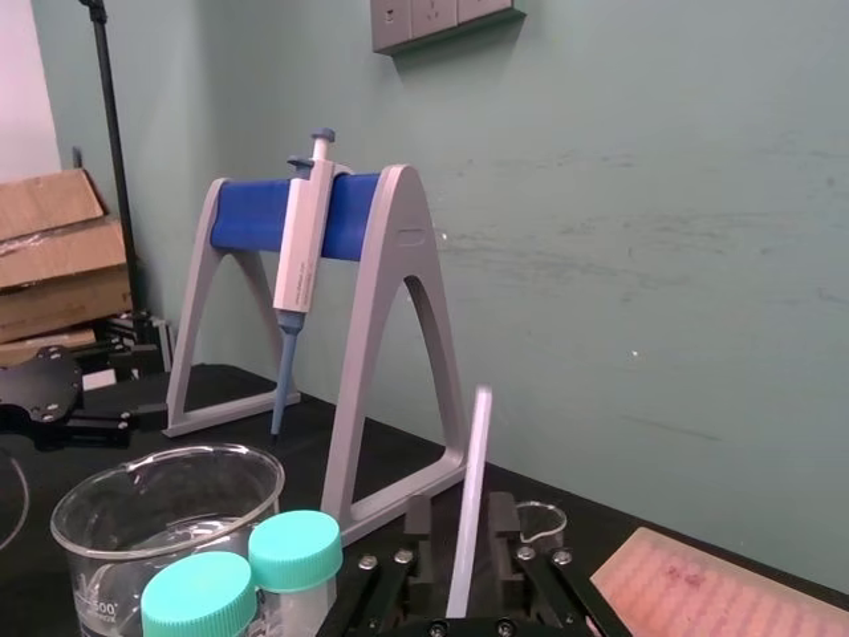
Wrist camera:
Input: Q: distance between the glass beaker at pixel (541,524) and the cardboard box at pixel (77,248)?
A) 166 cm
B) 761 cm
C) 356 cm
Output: A
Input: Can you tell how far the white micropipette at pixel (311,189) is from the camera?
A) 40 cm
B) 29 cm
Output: A
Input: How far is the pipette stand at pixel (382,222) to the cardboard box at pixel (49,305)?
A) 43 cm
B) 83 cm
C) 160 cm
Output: C
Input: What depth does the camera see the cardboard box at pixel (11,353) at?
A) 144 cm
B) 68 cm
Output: A
